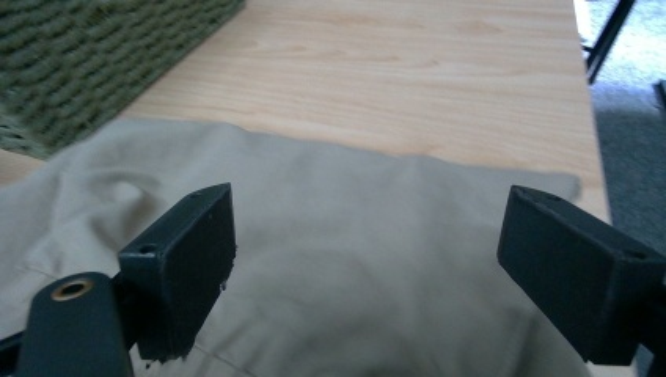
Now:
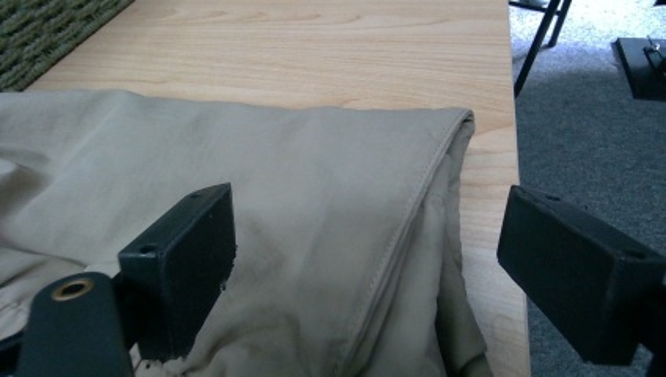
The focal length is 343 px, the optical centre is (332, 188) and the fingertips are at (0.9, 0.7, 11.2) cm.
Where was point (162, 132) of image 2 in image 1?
[267, 168]
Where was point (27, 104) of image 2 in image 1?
[147, 132]
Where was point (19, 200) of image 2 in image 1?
[144, 222]
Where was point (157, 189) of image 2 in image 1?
[268, 223]
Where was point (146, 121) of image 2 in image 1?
[252, 156]
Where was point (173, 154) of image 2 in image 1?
[280, 190]
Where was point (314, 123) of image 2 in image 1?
[413, 170]
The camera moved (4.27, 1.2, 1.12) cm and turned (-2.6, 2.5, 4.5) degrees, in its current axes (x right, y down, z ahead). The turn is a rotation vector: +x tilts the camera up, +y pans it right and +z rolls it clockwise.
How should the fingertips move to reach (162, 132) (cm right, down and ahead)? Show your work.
Same point in image 1: (267, 168)
Lens distortion: small
With the camera's turn undone = (267, 168) rotated by (2.6, -2.5, -4.5) degrees = (249, 158)
Shift in x = 249 - 162 = 87 px
Pixels from centre = 249 - 332 = -83 px
Depth = (focal length * move right - pixels from centre * move ahead) / shift = (343 * 4.27 - (-83) * 1.12) / 87 = (1464.61 - (-92.96)) / 87 = 1557.57 / 87 = 17.9 cm
Right of the camera = (x - centre x) * depth / focal length = (162 - 332) * 17.9 / 343 = -8.9 cm
Down from the camera = (y - centre y) * depth / focal length = (132 - 188) * 17.9 / 343 = -2.9 cm
Offset = (right, down, depth) - fingertips = (-8.9, -2.9, 17.9) - (0.9, 0.7, 11.2) = (-9.8, -3.6, 6.7) cm
Between the fingers? no
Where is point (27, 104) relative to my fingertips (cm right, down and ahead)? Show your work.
Same point in image 1: (147, 132)
Lens distortion: small
With the camera's turn undone = (147, 132) rotated by (2.6, -2.5, -4.5) degrees = (121, 130)
Shift in x = 121 - 27 = 94 px
Pixels from centre = 121 - 332 = -211 px
Depth = (focal length * move right - pixels from centre * move ahead) / shift = (343 * 4.27 - (-211) * 1.12) / 94 = (1464.61 - (-236.32)) / 94 = 1700.93 / 94 = 18.1 cm
Right of the camera ~ -16.3 cm
Down from the camera ~ -4.5 cm
Offset = (right, down, depth) - fingertips = (-16.3, -4.5, 18.1) - (0.9, 0.7, 11.2) = (-17.2, -5.2, 6.9) cm
Between the fingers? no
